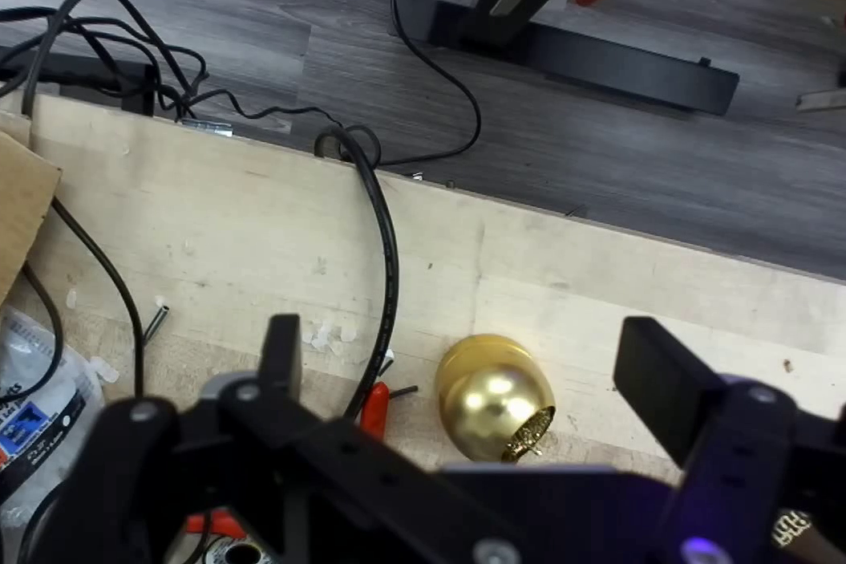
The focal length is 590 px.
The true width of the gold tip cleaner is 6.5cm.
The gold tip cleaner lies at roughly 31.9cm from the camera.
The estimated depth of the cup from the camera is 35.4cm.
